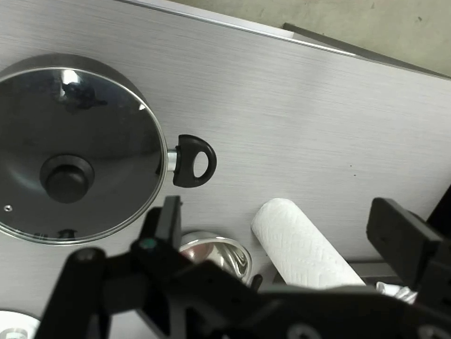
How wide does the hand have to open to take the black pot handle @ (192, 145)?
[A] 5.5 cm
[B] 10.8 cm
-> [A] 5.5 cm
